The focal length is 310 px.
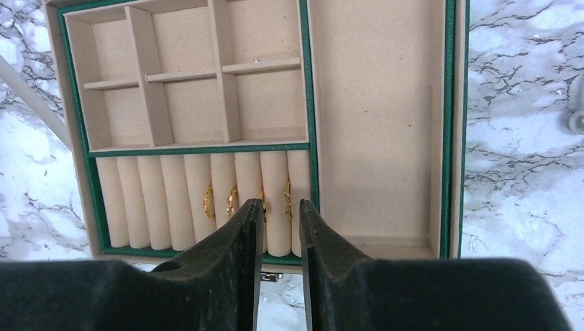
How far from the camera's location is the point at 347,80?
0.168 metres

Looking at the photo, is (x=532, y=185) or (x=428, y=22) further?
(x=532, y=185)

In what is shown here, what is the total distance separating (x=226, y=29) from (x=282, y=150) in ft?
0.242

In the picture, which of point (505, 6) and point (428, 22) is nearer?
point (428, 22)

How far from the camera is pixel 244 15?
17.3cm

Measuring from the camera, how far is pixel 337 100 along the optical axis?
171mm

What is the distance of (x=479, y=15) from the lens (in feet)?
0.601

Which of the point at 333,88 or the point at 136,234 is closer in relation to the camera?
the point at 333,88

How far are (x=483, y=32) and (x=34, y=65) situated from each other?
13.64 inches

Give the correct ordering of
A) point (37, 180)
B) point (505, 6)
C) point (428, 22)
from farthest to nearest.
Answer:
point (37, 180)
point (505, 6)
point (428, 22)

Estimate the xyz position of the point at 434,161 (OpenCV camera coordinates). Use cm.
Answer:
(7.2, -0.2, 15.8)

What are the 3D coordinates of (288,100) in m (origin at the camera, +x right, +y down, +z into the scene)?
(-0.002, -0.037, 0.176)

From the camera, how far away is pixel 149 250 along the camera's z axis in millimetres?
203

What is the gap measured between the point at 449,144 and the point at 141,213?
0.184 m

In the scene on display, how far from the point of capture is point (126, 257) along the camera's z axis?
8.06 inches

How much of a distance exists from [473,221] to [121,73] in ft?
0.816

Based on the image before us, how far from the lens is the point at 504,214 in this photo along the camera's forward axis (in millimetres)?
200

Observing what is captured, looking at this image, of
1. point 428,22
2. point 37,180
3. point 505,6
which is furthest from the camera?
point 37,180

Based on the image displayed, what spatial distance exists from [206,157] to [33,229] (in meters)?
0.247

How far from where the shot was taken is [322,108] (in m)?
0.173

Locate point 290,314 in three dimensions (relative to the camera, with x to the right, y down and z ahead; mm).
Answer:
(-1, 121, 251)

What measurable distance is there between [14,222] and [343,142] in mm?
340

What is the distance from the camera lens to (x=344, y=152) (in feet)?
0.576
